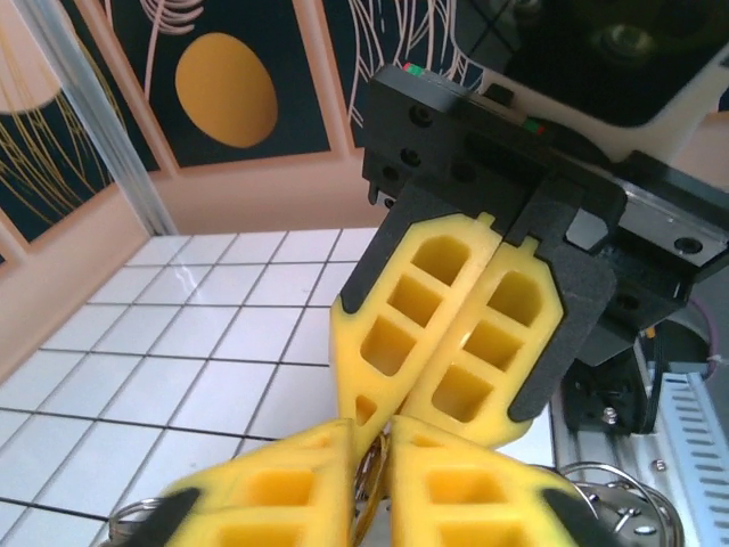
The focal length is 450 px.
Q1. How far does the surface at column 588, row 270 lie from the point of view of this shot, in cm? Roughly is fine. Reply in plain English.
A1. Looking through the camera, the surface at column 588, row 270 is about 10 cm away.

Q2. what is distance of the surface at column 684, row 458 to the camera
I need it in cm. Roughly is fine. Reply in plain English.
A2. Looking through the camera, the surface at column 684, row 458 is about 36 cm away.

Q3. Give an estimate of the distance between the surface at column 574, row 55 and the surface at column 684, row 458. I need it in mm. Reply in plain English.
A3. Measured point to point, the surface at column 574, row 55 and the surface at column 684, row 458 are 399 mm apart.

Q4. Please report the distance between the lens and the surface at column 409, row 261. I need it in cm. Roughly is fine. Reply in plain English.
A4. The estimated depth of the surface at column 409, row 261 from the camera is 10 cm.

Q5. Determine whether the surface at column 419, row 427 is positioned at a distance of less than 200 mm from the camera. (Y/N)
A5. Y.

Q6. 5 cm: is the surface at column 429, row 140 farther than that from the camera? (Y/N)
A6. Y.

